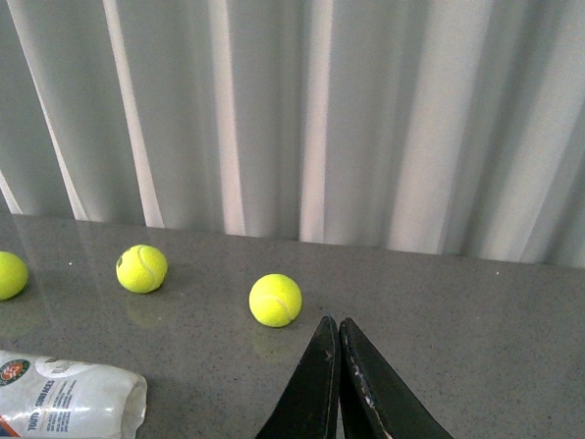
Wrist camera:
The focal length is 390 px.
Compared with the jaws, is the ball at (275, 300) on the left or the right? Answer: For the ball at (275, 300), it's left.
How much does the wrist need to advance for the fingertips to be even with the ball at (275, 300)? Answer: I'd say 30.5 cm.
